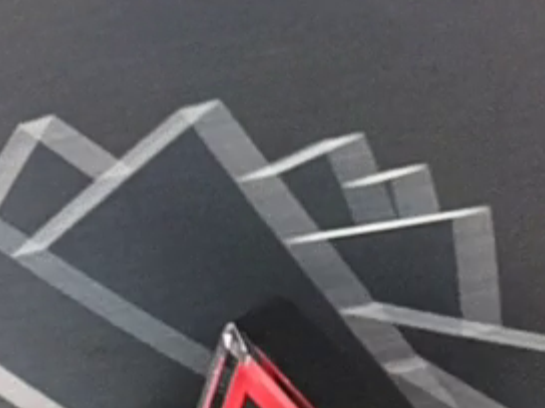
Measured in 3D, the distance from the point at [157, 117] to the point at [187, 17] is 0.016m.
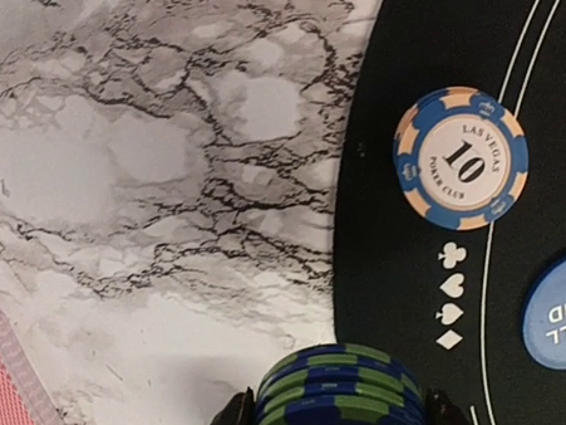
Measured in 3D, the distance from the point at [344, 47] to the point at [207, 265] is 0.088m.
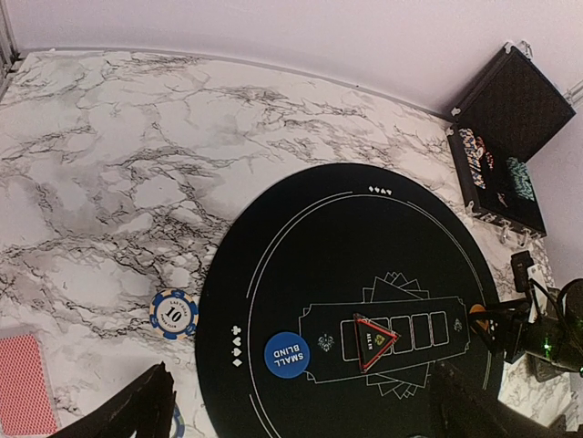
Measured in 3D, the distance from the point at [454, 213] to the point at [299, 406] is 0.395m.
